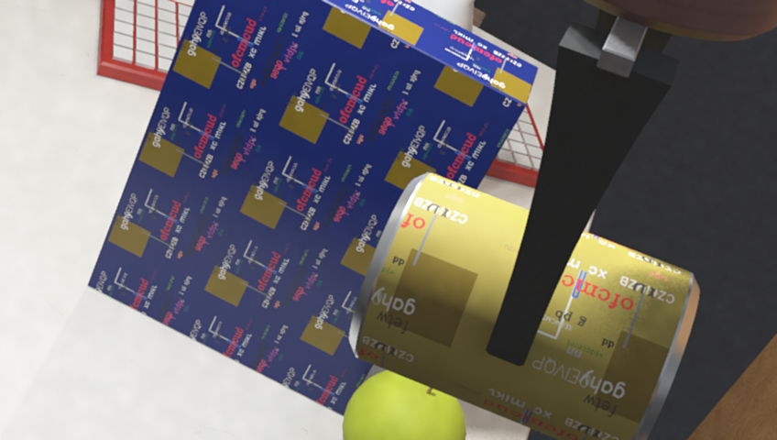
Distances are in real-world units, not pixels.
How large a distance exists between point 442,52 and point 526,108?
567mm

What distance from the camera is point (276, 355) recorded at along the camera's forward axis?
84.8 cm

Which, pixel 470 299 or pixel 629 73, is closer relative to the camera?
pixel 629 73

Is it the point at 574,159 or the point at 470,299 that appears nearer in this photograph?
the point at 574,159

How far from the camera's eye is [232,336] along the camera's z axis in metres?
0.85

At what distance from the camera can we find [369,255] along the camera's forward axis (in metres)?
0.79

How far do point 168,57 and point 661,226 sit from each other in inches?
74.88

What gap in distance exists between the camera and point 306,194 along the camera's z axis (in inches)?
30.51

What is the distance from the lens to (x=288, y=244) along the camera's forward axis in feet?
2.62

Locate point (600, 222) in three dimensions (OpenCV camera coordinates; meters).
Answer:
(0.452, 0.005, 2.705)

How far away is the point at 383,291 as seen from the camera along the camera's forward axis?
17.19 inches

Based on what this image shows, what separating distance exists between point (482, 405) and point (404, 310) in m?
0.05

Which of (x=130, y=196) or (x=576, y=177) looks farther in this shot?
(x=130, y=196)

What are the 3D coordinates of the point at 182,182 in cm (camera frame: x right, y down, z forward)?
(-12.9, -2.3, 79.2)

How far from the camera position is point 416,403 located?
31.22 inches

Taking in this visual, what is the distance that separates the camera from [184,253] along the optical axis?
2.695ft

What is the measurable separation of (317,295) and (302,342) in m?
0.04
